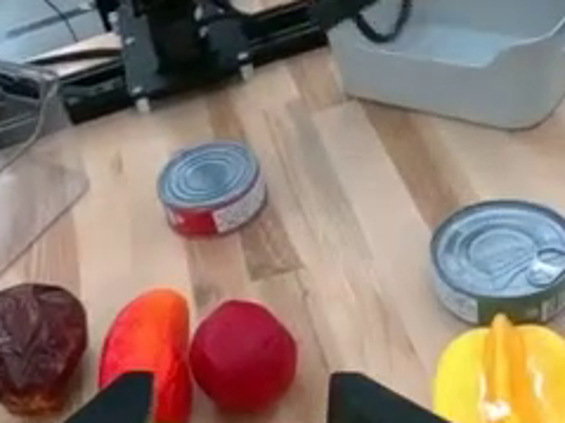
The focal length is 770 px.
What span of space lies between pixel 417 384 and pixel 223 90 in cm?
39.4

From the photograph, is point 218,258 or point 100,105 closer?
point 218,258

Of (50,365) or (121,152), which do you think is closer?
(50,365)

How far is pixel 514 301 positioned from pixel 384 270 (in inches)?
3.98

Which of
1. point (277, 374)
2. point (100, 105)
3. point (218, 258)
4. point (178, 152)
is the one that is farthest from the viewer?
point (100, 105)

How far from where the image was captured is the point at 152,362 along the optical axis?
0.45 m

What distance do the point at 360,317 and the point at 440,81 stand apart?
218 mm

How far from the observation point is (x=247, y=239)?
598 millimetres

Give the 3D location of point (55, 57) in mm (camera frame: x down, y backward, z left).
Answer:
(-178, -877, 264)

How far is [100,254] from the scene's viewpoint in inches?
24.30

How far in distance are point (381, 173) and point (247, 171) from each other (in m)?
0.11

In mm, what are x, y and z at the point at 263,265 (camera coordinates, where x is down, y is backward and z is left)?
(41, -572, 16)

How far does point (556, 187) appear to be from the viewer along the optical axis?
1.901 ft

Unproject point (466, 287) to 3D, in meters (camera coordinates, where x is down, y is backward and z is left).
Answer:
(0.047, -0.484, -0.109)

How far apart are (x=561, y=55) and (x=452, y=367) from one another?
28.5 centimetres

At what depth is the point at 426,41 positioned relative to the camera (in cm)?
75.0

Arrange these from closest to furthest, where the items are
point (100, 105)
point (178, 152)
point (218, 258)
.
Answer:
point (218, 258), point (178, 152), point (100, 105)

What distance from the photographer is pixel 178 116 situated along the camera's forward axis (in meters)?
0.75

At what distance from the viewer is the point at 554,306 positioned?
482 millimetres

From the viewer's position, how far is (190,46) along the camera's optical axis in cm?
75.8

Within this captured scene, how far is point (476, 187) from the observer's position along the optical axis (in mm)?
595

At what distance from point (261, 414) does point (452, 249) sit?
0.526 ft

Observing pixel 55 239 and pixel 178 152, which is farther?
pixel 178 152
